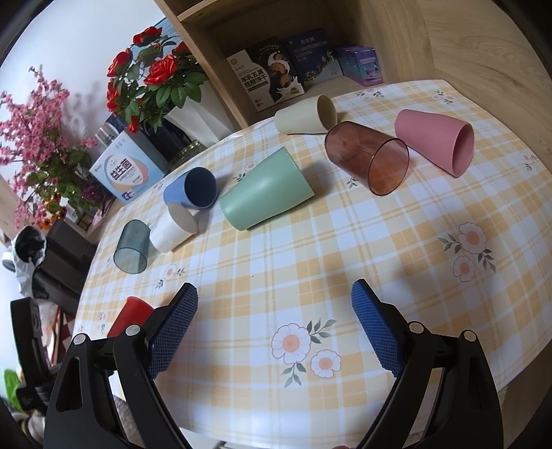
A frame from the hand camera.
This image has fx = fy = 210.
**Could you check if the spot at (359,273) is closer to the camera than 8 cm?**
No

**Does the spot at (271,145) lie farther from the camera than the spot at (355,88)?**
No

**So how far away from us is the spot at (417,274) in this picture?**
~16.0 cm

